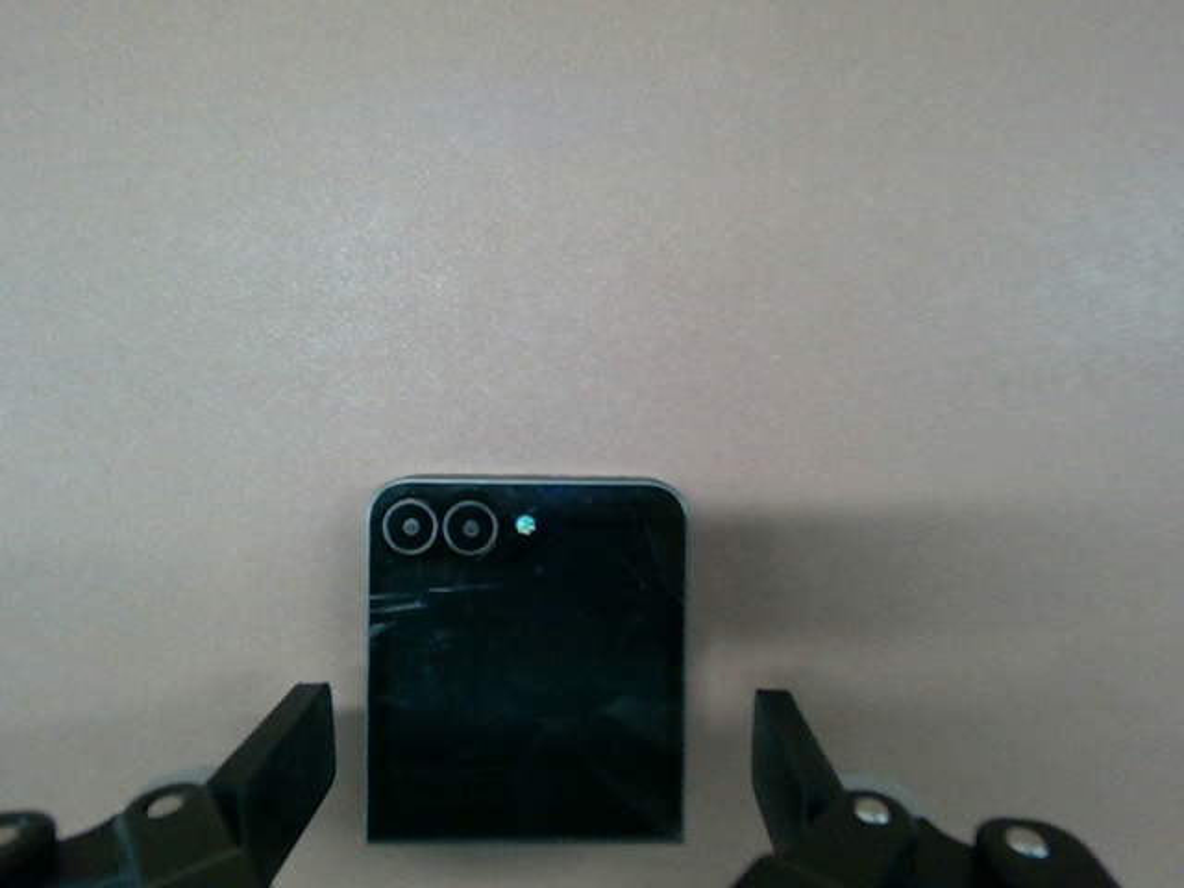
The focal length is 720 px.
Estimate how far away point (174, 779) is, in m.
0.172
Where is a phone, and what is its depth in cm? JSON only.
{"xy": [528, 698], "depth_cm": 16.4}
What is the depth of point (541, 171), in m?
0.173
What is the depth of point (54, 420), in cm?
17.2
